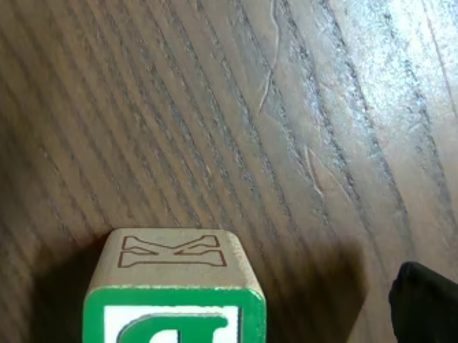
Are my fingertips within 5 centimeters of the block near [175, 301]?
Yes.
